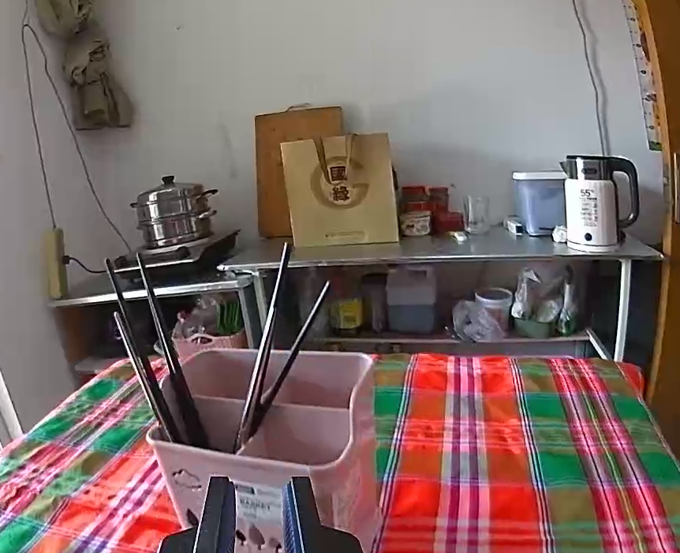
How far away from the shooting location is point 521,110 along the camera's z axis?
58.27 inches

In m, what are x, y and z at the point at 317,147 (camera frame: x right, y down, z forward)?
(-0.054, -0.367, 1.354)

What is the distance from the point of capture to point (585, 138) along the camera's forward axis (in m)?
1.46

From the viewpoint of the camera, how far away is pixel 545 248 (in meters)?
1.22

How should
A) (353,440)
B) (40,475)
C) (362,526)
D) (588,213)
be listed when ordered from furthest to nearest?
(588,213) → (40,475) → (362,526) → (353,440)

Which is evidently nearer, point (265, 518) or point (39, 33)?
point (265, 518)

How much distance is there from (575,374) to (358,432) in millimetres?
394

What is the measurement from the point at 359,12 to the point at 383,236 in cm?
80.6

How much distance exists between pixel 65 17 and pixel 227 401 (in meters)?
1.72

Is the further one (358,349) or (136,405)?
(358,349)

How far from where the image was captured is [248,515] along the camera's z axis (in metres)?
0.29

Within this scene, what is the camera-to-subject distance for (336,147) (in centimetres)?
135.5

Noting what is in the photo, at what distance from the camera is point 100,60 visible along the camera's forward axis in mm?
1570

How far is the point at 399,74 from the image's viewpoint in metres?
1.53

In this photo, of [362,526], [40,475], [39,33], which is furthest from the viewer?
[39,33]

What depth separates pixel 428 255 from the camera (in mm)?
1201

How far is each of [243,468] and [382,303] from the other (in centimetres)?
134.2

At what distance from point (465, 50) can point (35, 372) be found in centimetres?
177.3

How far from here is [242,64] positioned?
5.302 ft

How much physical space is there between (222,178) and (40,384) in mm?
970

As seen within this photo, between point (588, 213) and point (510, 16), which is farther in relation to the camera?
point (510, 16)

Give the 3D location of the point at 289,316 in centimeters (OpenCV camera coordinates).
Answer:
(-16.1, 12.7, 153.1)

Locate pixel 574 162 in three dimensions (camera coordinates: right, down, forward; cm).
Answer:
(60.4, -31.2, 112.2)
